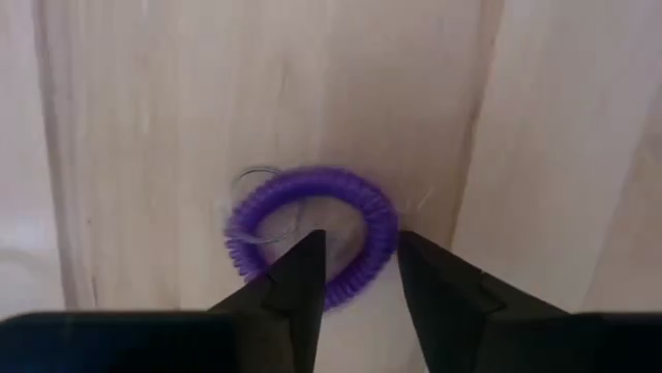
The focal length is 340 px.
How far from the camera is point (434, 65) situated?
0.10 metres

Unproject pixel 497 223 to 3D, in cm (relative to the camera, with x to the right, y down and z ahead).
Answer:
(5.1, 1.1, 10.5)

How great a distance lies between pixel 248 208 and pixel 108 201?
0.05 meters

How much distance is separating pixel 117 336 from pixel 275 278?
0.129 ft

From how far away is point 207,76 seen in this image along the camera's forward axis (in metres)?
0.10

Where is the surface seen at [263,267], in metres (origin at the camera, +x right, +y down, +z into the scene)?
(-0.023, 0.026, 0.112)

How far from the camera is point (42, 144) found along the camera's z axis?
0.11m

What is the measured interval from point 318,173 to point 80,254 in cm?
9.4

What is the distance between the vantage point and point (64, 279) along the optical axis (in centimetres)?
12.4

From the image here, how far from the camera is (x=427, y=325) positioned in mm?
82

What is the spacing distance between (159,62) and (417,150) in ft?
0.27

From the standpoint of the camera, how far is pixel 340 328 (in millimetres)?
119

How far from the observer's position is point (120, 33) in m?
0.10

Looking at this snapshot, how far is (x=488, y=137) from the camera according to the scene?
99mm
